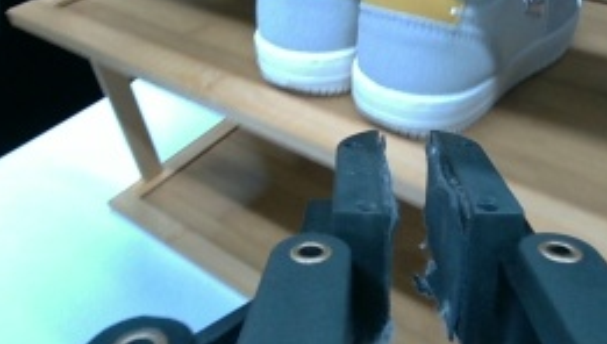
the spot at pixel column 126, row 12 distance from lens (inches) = 13
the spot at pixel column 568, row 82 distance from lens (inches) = 9
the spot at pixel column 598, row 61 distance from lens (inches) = 10
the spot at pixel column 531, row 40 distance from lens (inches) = 8
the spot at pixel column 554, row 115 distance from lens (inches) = 8
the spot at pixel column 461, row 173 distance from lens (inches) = 3
